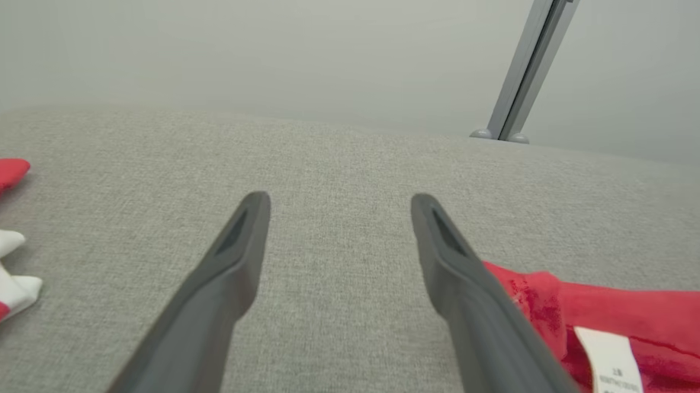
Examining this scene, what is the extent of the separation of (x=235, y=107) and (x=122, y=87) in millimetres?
206

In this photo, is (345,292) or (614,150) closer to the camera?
(345,292)

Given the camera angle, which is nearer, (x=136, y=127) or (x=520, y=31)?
(x=136, y=127)

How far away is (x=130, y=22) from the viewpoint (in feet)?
1.927

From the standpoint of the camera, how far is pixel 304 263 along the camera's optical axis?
209 mm

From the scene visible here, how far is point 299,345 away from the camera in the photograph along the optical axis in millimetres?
172

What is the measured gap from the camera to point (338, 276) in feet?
0.669

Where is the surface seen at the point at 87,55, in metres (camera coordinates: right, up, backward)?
(-0.455, 0.244, -0.625)

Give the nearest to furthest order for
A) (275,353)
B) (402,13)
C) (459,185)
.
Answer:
1. (275,353)
2. (459,185)
3. (402,13)

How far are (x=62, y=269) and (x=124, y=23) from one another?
55.5cm

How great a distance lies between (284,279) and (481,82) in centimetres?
54.9

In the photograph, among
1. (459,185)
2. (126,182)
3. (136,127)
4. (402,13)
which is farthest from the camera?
(402,13)

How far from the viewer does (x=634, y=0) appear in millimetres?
532

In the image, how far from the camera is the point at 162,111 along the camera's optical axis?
1.191ft

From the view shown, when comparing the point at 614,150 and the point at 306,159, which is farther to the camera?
the point at 614,150

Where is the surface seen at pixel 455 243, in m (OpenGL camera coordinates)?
(0.024, -0.011, -0.085)

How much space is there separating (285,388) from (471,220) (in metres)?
0.159

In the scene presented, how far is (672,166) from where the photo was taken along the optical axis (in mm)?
366

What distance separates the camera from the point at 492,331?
0.066 m

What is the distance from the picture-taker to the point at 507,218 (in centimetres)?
25.9

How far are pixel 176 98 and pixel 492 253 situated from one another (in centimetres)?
62.7

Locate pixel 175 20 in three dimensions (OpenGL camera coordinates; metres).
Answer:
(-0.281, 0.284, -0.583)

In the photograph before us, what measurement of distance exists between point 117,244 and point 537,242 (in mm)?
253
